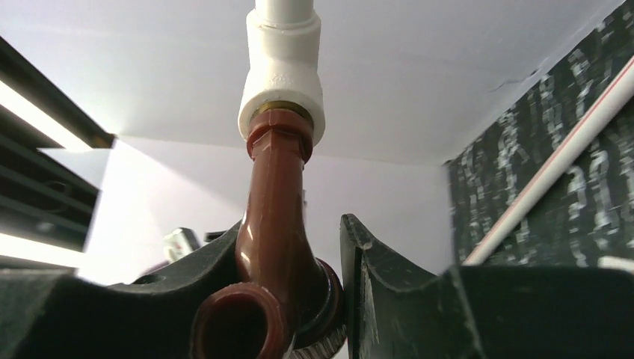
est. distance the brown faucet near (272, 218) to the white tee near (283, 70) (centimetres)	7
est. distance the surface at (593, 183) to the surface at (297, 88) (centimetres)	46
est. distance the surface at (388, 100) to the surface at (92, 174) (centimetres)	105
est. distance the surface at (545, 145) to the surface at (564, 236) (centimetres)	15
